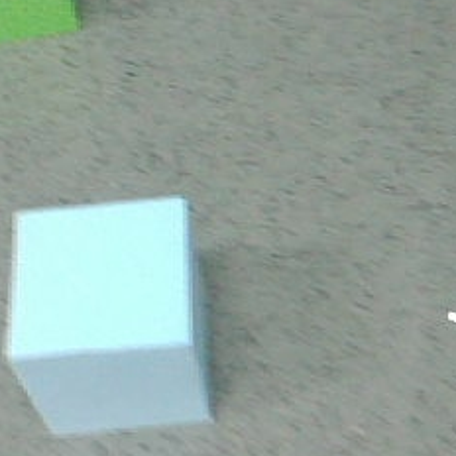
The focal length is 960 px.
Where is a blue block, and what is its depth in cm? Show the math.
Location: (107, 303)
Edges: (94, 206), (114, 429)
Size in the image = √((114 - 94)² + (429 - 206)²) = 224 px
Physical size ≈ 8.2 cm
Depth = focal length · physical size / size in the image = 960 · 8.2 / 224 = 35.1 cm
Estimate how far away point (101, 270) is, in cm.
32.7
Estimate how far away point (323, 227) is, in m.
0.407
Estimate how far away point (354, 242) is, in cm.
40.2
